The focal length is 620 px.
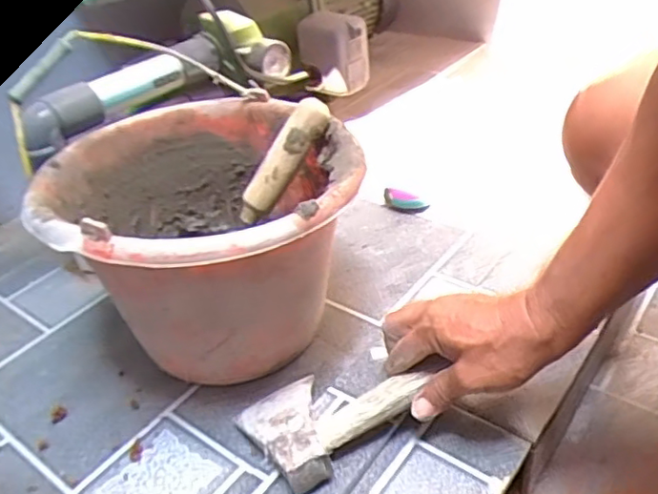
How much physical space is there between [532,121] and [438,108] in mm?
251

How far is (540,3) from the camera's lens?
1063 millimetres

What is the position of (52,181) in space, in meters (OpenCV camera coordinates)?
(-0.249, -0.059, 0.556)

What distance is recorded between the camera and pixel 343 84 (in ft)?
2.597

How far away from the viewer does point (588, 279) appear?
409 mm

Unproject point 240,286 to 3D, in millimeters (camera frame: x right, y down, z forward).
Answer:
(-68, 31, 475)

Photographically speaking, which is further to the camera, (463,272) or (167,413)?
(463,272)

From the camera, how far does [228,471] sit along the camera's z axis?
1.672 feet

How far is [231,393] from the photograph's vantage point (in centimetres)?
57.8

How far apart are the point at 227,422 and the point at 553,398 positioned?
11.48 inches

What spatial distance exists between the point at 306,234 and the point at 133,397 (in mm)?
262

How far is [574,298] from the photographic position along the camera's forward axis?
41.7 cm

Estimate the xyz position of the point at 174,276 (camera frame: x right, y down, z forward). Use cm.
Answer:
(-11.3, 2.1, 45.0)

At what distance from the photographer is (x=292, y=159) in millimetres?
570

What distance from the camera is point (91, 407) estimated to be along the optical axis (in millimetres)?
583

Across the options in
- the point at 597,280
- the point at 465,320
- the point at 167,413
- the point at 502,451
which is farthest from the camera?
the point at 167,413

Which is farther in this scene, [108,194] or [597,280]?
[108,194]

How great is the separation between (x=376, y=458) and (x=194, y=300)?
195 millimetres

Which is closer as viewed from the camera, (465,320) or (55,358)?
(465,320)

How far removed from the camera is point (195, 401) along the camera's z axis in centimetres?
57.5

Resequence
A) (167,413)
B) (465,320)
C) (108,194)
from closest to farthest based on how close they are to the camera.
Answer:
(465,320)
(167,413)
(108,194)

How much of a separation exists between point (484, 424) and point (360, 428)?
112 millimetres

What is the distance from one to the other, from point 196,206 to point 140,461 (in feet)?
0.921
